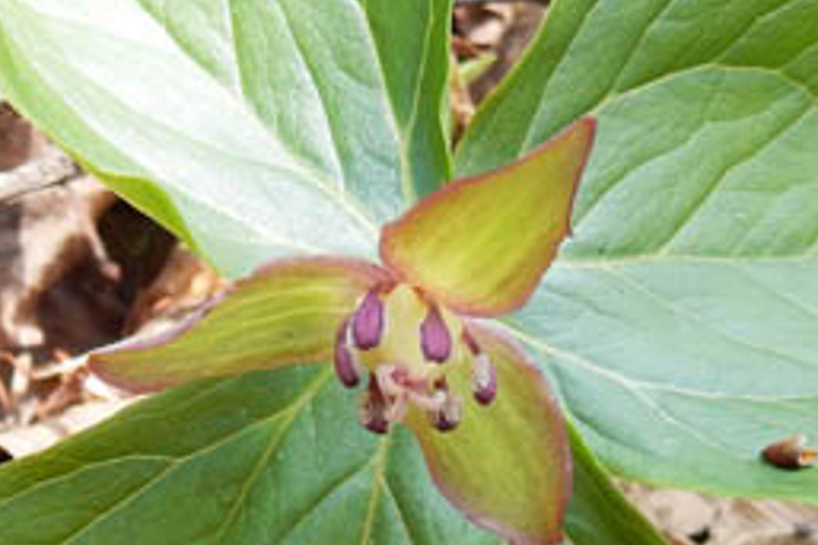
A grasp on the small flower requires a jaw opening of about 4.9 centimetres.
The estimated depth of the trillium plant from the camera is 22.6 centimetres.
The trillium plant at (421, 380) and the small flower at (418, 336) sit about 0.8 centimetres from each other.
In this image, the depth of the small flower is roughly 23.2 centimetres.
